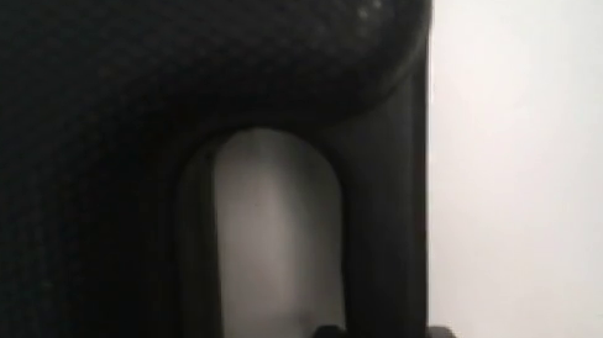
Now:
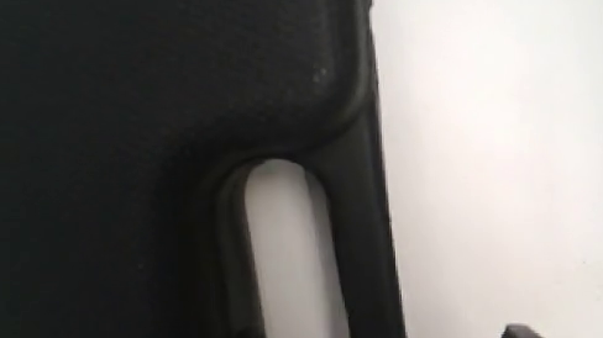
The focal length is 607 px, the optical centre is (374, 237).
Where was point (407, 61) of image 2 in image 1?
[448, 15]
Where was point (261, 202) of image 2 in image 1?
[236, 187]
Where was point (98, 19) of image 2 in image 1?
out of view
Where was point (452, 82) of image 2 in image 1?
[504, 50]
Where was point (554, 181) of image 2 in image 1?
out of view
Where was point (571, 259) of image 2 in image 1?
out of view
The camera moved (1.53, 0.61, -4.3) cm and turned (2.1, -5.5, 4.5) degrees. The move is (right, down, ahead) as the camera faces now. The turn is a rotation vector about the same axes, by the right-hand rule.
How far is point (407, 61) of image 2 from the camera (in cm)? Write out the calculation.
Match in image 1: (448, 15)
Lens distortion: small
With the camera's turn undone = (448, 15) rotated by (-2.1, 5.5, -4.5) degrees = (490, 29)
Parallax in x = 490 − 407 = 83 px
Pixels from centre = 490 − 374 = 116 px
Depth = (focal length × move right − pixels from centre × move ahead) / parallax = (607 × 1.53 − 116 × (-4.3)) / 83 = (928.71 − (-498.8)) / 83 = 1427.51 / 83 = 17.2 cm
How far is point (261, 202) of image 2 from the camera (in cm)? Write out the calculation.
Match in image 1: (236, 187)
Lens distortion: small
With the camera's turn undone = (236, 187) rotated by (-2.1, 5.5, -4.5) degrees = (294, 218)
Parallax in x = 294 − 261 = 33 px
Pixels from centre = 294 − 374 = -80 px
Depth = (focal length × move right − pixels from centre × move ahead) / parallax = (607 × 1.53 − (-80) × (-4.3)) / 33 = (928.71 − 344) / 33 = 584.71 / 33 = 17.7 cm
